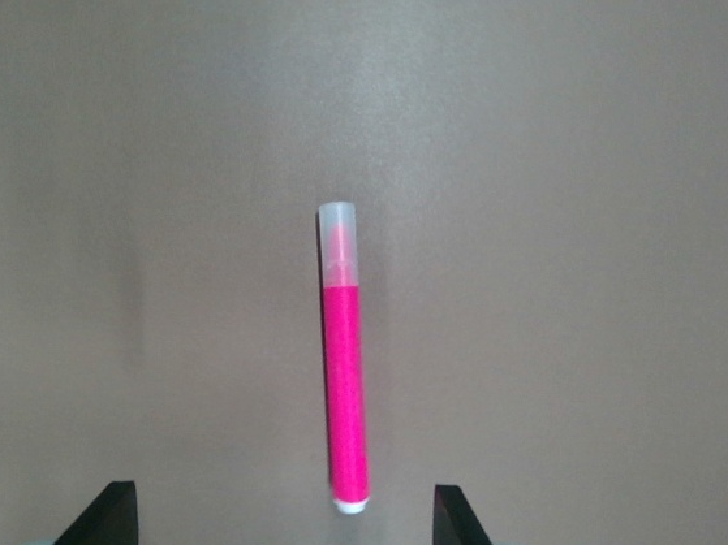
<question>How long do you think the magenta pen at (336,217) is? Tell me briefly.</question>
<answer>From one end to the other, the magenta pen at (336,217) is roughly 13.2 cm.</answer>
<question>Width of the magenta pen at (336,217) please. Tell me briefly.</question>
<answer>For the magenta pen at (336,217), the width is 1.4 cm.</answer>
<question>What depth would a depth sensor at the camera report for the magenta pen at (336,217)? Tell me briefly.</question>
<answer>The estimated depth of the magenta pen at (336,217) from the camera is 21.3 cm.</answer>
